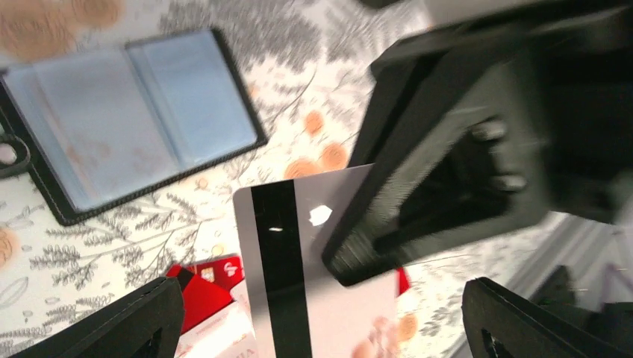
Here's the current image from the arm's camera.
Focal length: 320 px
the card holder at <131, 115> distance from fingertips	19.7cm
